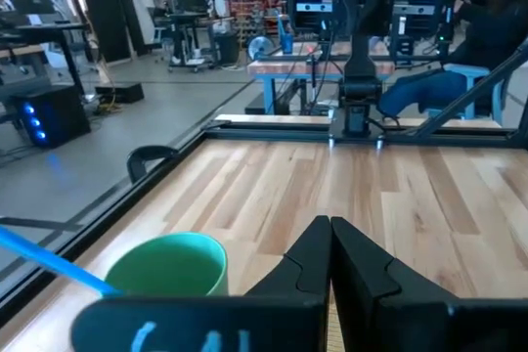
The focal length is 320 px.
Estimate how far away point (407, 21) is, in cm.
39.9
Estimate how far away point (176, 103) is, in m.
4.50
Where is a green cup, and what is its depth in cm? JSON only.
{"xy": [173, 267], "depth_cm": 26.6}
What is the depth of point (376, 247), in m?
0.08
